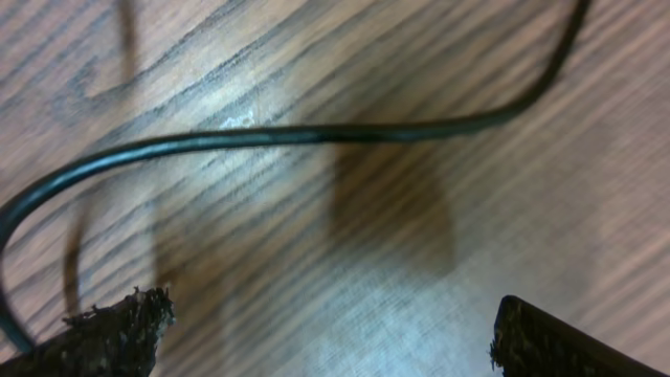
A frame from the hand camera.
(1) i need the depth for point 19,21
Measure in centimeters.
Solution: 9.5cm
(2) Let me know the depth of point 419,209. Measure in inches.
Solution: 4.4in
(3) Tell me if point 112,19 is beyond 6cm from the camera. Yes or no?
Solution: yes
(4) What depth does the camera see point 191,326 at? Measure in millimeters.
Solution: 115mm
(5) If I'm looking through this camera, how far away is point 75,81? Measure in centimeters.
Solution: 9.9cm
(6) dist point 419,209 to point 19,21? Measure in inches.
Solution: 5.1in
